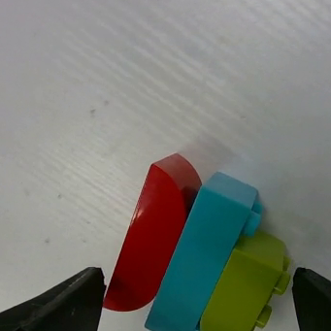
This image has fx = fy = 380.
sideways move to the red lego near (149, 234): left 0.017 m
